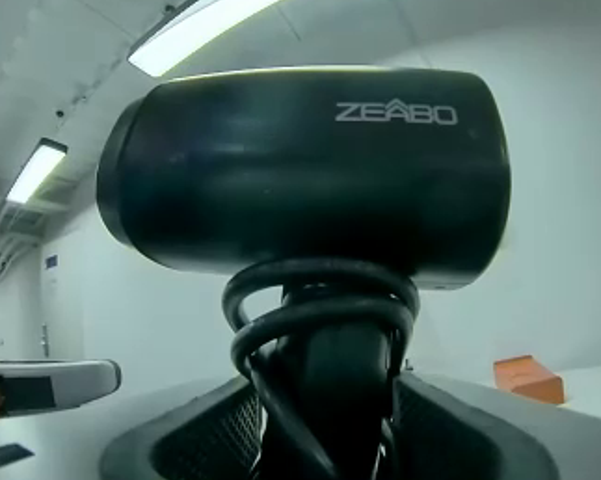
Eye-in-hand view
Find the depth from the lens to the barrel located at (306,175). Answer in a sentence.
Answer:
The camera is separated from the barrel located at (306,175) by 7.7 centimetres.
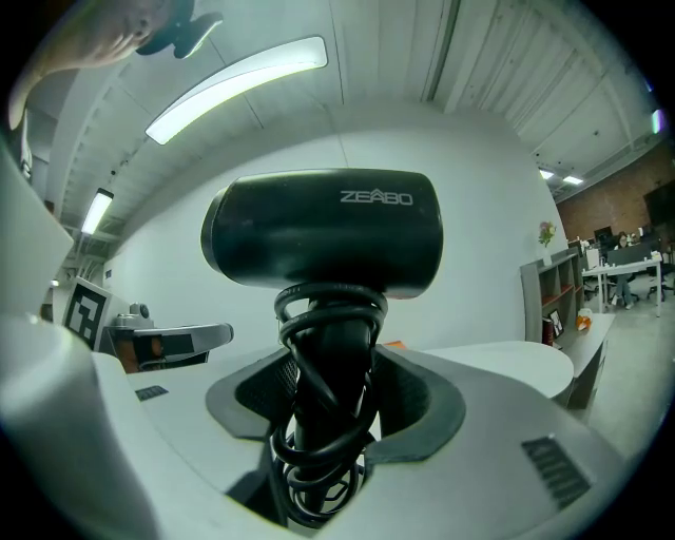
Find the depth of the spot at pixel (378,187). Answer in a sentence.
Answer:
The camera is separated from the spot at pixel (378,187) by 7.6 centimetres.
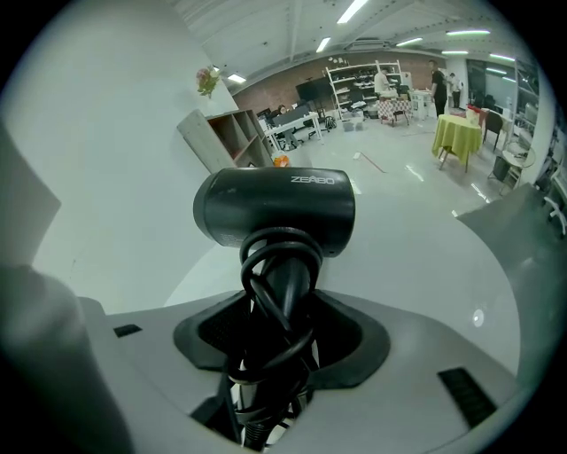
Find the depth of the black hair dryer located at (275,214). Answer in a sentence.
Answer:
The camera is separated from the black hair dryer located at (275,214) by 10.0 centimetres.
